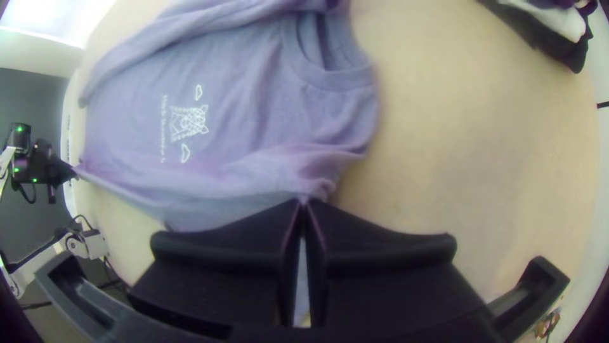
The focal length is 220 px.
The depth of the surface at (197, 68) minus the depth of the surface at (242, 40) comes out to 0.027 meters.
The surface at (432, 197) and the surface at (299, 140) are 0.112 meters apart.
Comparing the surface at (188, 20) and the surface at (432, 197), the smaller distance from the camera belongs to the surface at (432, 197).
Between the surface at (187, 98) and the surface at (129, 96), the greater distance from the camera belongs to the surface at (129, 96).
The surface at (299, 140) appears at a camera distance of 0.159 meters.
